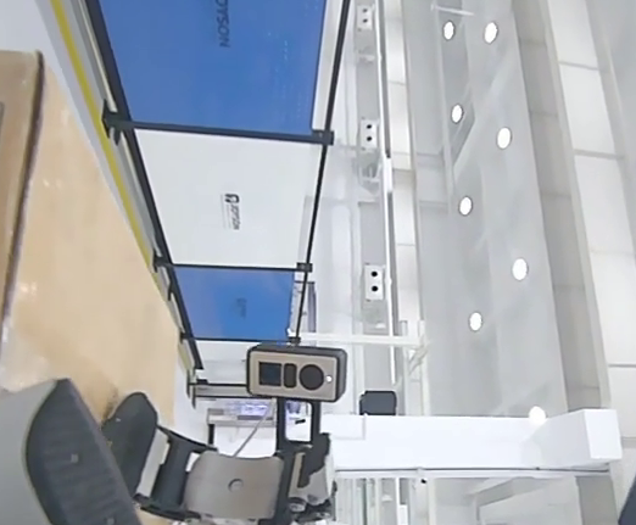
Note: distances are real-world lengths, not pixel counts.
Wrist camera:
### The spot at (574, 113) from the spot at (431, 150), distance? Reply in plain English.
It comes to 2.08 metres.

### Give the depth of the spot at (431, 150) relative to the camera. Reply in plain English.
Roughly 7.57 metres from the viewpoint.

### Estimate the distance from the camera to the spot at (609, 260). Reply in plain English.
Roughly 5.19 metres.

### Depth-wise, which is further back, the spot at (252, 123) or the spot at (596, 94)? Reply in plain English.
The spot at (596, 94) is more distant.

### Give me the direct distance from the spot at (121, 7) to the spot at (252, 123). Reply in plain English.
Straight line: 0.85 metres.

